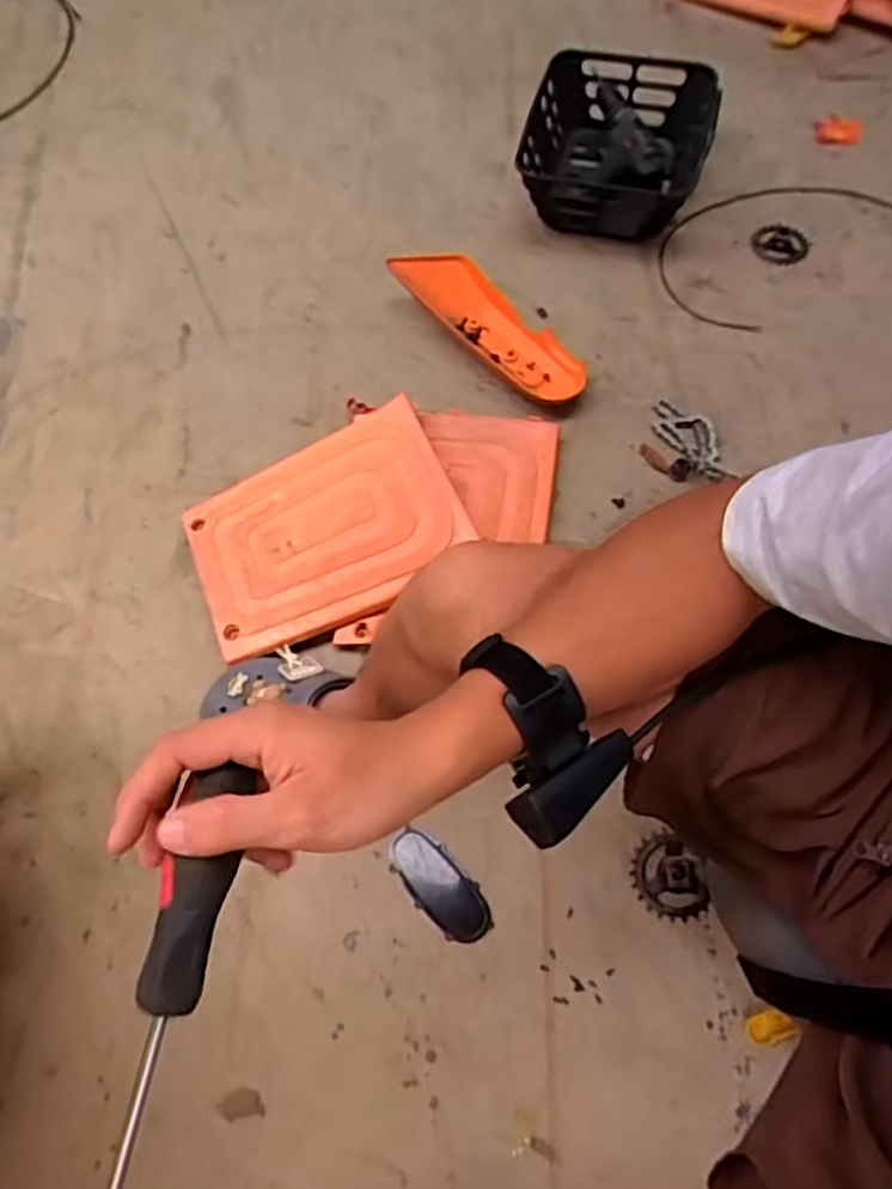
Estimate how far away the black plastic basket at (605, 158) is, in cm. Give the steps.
Edges: (517, 148), (711, 148)
True size ~ 32.6 cm
Size in the image = 711 - 517 = 194 px
Focal length ~ 770 px
Distance = focal length * true size / size in the image = 770 * 32.6 / 194 = 129.4 cm
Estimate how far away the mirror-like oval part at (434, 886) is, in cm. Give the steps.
Edges: (395, 837), (485, 935)
True size ~ 14.1 cm
Size in the image = sqrt((485 - 395)**2 + (935 - 837)**2) = 133 px
Distance = focal length * true size / size in the image = 770 * 14.1 / 133 = 81.6 cm
